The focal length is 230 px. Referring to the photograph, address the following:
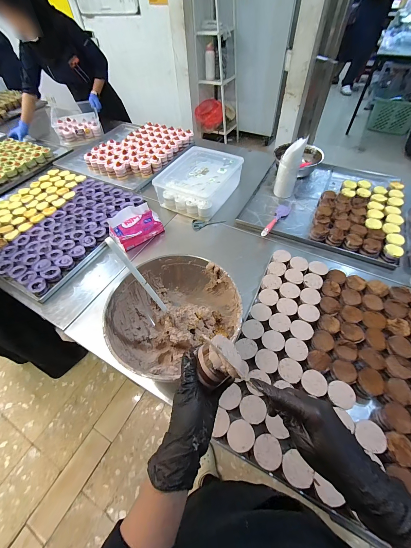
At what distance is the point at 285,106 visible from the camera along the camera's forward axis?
1.951 metres

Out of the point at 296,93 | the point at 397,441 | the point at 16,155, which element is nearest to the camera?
the point at 397,441

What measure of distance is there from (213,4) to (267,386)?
113.69 inches

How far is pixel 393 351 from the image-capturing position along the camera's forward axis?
1.969 ft

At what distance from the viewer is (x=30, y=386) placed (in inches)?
51.32

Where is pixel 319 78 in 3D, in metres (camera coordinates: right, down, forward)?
(0.902, -1.551, 1.848)

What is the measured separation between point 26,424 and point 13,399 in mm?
177

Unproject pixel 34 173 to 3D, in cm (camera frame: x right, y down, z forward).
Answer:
(-94.7, -55.6, 128.9)

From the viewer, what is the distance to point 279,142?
216.5 cm

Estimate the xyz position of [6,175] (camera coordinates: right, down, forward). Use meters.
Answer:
(-1.034, -0.514, 1.209)

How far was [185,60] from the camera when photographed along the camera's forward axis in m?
2.051

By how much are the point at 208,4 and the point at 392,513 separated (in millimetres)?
2990

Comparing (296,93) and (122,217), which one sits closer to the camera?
(122,217)

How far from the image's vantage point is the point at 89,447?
3.706ft

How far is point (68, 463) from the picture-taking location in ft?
3.584

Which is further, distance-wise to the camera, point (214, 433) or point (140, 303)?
point (140, 303)

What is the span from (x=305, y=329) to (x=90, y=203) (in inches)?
39.34

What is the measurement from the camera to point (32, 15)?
1289mm

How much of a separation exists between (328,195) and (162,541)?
1130 millimetres

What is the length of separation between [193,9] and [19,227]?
2.238 m

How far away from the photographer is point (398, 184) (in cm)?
100.7

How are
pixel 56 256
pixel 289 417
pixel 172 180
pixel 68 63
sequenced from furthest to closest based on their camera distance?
1. pixel 68 63
2. pixel 172 180
3. pixel 56 256
4. pixel 289 417

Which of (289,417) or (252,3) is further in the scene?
(252,3)
